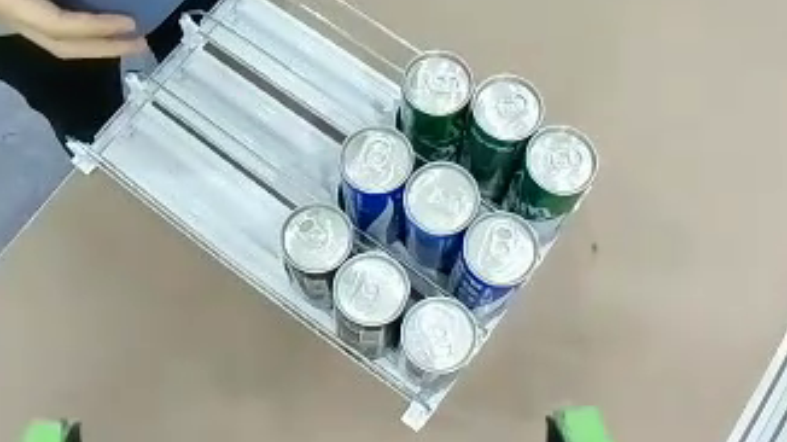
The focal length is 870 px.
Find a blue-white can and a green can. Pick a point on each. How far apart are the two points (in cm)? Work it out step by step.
Blue-white can: at (375, 155), depth ≈ 59.9 cm
Green can: at (503, 107), depth ≈ 60.2 cm
Difference in the image plane ≈ 9.7 cm
Depth difference = 60.2 - 59.9 = 0.3 cm
Straight-line distance = √(difference in the image plane² + depth difference²) = √(9.7² + 0.3²) = 9.7 cm
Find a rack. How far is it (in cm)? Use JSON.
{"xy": [225, 141], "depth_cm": 75.4}
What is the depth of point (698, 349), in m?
0.670
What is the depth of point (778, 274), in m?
0.689
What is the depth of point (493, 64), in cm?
77.4
